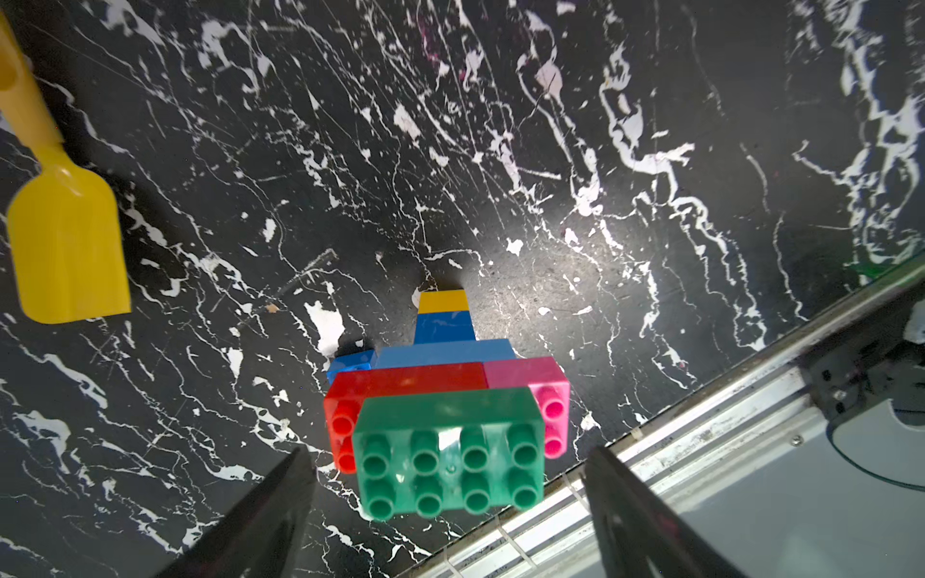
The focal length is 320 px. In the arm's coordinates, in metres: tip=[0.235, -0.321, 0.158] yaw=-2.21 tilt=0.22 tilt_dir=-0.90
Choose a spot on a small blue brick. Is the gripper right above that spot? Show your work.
Small blue brick: pixel (448, 326)
Going straight down, the gripper lands at: (451, 444)
Gap right in the image ~ 0.003 m
Gap up in the image ~ 0.003 m
Image right, in the arm's axes = (cos(yaw), sin(yaw)) = (cos(-2.21), sin(-2.21)) = (-0.597, -0.803)
Image up, in the arm's axes = (-sin(yaw), cos(yaw)) = (0.803, -0.597)
Move = gap right * image right + gap up * image up = 0.003 * (-0.597, -0.803) + 0.003 * (0.803, -0.597) = (0.001, -0.004) m
New position = tip + move = (0.235, -0.321) + (0.001, -0.004) = (0.236, -0.325) m
Length of the move = sqrt(0.001**2 + (-0.004)**2) = 0.004 m
Lined up (within 0.02 m)? 0.004 < 0.02, so yes
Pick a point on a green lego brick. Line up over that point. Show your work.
Green lego brick: pixel (448, 450)
Going straight down, the gripper lands at: (451, 444)
Gap right in the image ~ -0.001 m
Gap up in the image ~ -0.002 m
Image right, in the arm's axes = (cos(yaw), sin(yaw)) = (cos(-2.21), sin(-2.21)) = (-0.597, -0.803)
Image up, in the arm's axes = (-sin(yaw), cos(yaw)) = (0.803, -0.597)
Move = gap right * image right + gap up * image up = -0.001 * (-0.597, -0.803) + (-0.002) * (0.803, -0.597) = (-0.001, 0.002) m
New position = tip + move = (0.235, -0.321) + (-0.001, 0.002) = (0.234, -0.319) m
Length of the move = sqrt((-0.001)**2 + 0.002**2) = 0.002 m
Lined up to begin with (within 0.02 m)? 0.002 < 0.02, so yes
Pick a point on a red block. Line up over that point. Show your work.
Red block: pixel (354, 386)
Going straight down, the gripper lands at: (451, 444)
Gap right in the image ~ -0.037 m
Gap up in the image ~ 0.004 m
Image right, in the arm's axes = (cos(yaw), sin(yaw)) = (cos(-2.21), sin(-2.21)) = (-0.597, -0.803)
Image up, in the arm's axes = (-sin(yaw), cos(yaw)) = (0.803, -0.597)
Move = gap right * image right + gap up * image up = -0.037 * (-0.597, -0.803) + 0.004 * (0.803, -0.597) = (0.025, 0.027) m
New position = tip + move = (0.235, -0.321) + (0.025, 0.027) = (0.260, -0.294) m
Length of the move = sqrt(0.025**2 + 0.027**2) = 0.037 m
Lined up to begin with (within 0.02 m)? 0.037 >= 0.02, so no
